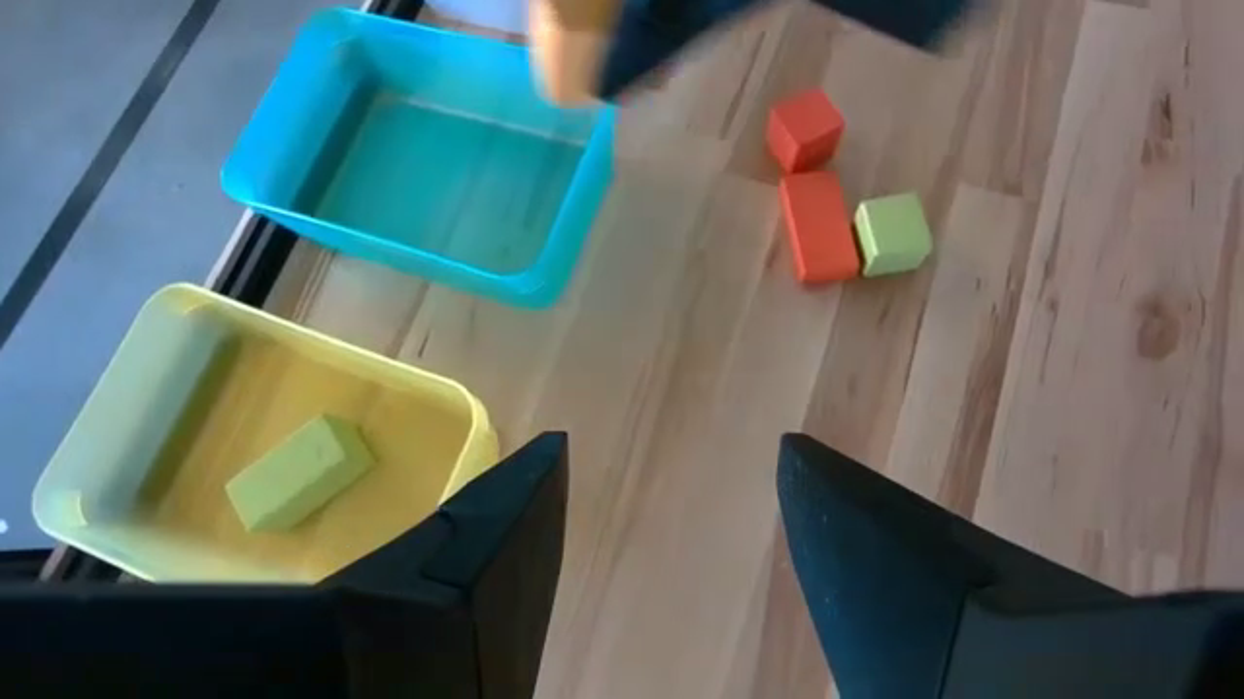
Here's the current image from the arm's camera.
Judging by the image, how wide do you think the light green block at (304, 472) is?
38 mm
Judging by the image, how wide do you think the orange block at (813, 202) is?
33 mm
Of the yellow bin at (222, 375) and the light green block at (304, 472), which sits deeper in the scene?
the yellow bin
I'd like the distance from the camera to the orange block at (813, 202).
339 mm
